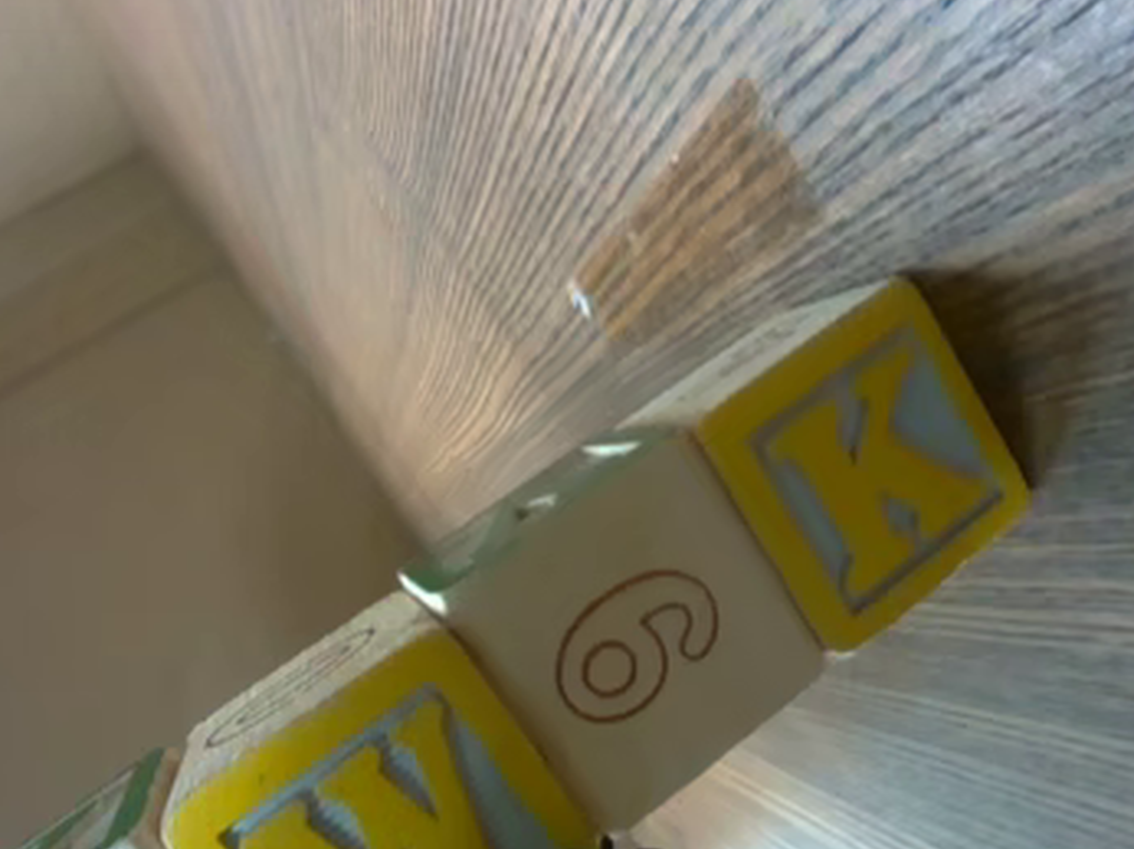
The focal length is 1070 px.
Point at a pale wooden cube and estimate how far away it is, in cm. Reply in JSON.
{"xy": [607, 591], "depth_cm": 9.9}
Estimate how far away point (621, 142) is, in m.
0.150
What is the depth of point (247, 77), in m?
0.341
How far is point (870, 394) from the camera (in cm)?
10.6
